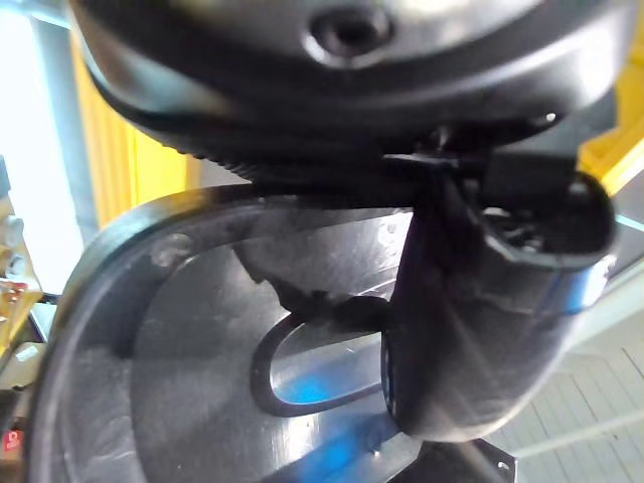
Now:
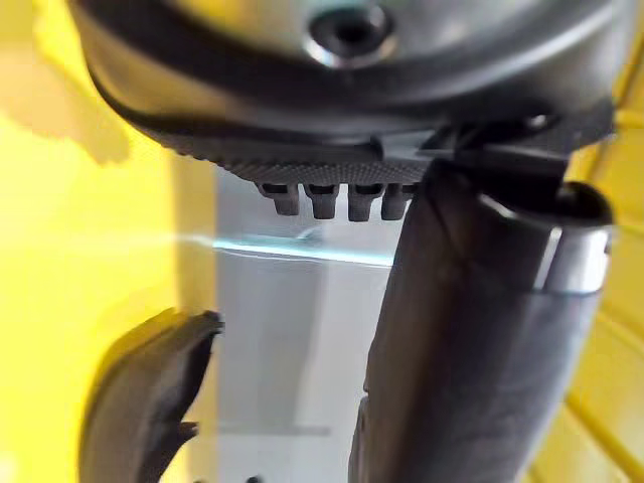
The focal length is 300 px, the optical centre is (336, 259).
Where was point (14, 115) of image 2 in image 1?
out of view
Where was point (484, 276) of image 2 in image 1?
on the gripper
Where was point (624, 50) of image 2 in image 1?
on the gripper
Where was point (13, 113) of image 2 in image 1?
out of view
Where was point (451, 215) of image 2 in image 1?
on the gripper
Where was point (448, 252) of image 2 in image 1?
on the gripper
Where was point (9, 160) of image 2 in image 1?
out of view
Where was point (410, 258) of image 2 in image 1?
on the gripper
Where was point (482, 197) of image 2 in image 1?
on the gripper
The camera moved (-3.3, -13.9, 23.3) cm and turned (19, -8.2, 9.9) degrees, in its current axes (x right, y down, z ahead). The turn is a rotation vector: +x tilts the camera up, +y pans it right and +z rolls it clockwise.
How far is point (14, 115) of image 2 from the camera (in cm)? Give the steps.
In image 1: out of view, so can't triangulate
Depth ≈ 12.3 cm
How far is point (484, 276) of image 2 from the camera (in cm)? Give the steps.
In image 1: it moves with the camera, so can't triangulate
Depth ≈ 4.8 cm
